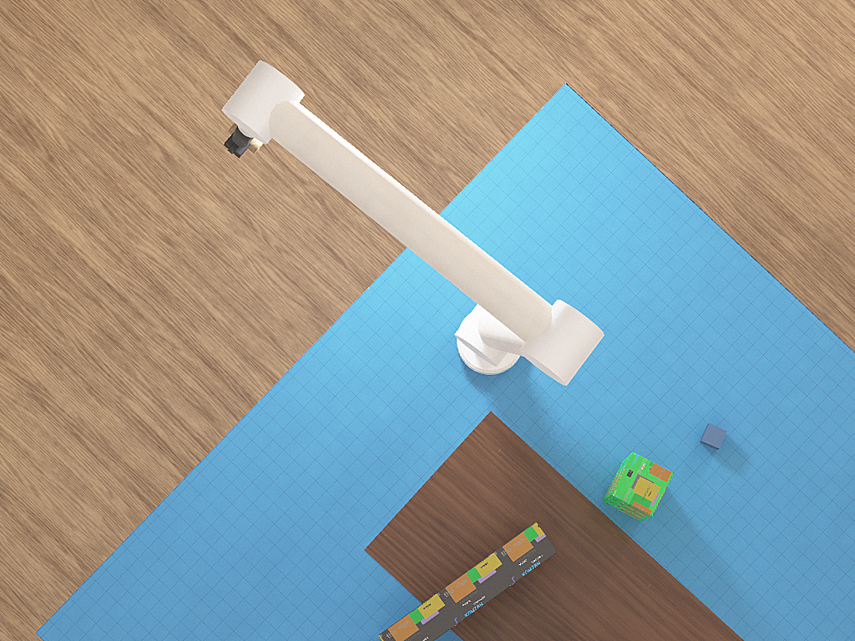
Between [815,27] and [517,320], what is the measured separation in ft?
5.487

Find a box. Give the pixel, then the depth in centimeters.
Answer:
(638, 487), 396.7 centimeters

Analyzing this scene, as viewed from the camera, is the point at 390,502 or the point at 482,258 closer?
the point at 482,258

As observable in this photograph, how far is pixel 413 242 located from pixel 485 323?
1.072 feet

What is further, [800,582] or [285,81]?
[800,582]

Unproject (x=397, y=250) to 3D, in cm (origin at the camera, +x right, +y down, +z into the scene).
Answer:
(-5.5, -13.0, 500.9)

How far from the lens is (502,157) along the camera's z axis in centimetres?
423.3

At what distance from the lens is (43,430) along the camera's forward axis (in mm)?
4972

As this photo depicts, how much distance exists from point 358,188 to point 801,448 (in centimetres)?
93.9

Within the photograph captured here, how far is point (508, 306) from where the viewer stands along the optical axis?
11.806 ft

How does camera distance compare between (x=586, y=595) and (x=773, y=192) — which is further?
(x=773, y=192)

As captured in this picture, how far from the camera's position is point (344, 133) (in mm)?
5034

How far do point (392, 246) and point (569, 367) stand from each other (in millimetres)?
1465

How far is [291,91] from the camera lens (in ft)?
12.080

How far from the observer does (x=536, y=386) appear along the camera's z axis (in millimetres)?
4192

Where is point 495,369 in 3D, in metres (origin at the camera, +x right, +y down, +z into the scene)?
(0.105, 0.075, 4.160)

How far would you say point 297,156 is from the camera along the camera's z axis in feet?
12.085

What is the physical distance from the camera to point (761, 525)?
4.167 m
